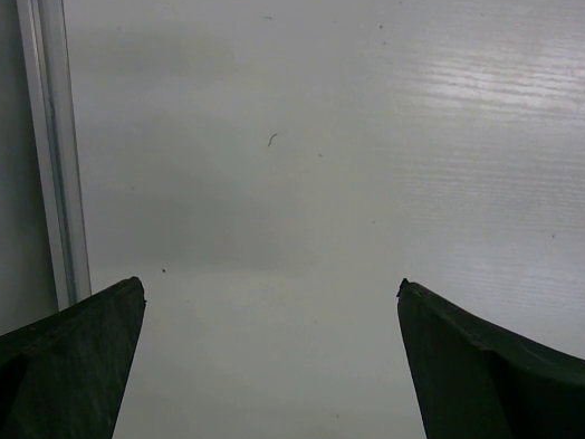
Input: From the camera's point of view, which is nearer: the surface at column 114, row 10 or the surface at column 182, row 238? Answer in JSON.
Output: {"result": "surface at column 114, row 10"}
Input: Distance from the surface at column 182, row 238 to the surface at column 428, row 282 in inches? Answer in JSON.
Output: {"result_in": 7.0}
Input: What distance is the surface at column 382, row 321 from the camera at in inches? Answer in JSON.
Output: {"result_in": 12.6}
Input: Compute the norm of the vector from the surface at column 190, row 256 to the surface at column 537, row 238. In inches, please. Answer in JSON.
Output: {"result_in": 9.5}
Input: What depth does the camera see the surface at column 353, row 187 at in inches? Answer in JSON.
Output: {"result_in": 11.5}
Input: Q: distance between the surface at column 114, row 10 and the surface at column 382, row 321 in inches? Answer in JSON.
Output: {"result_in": 10.7}
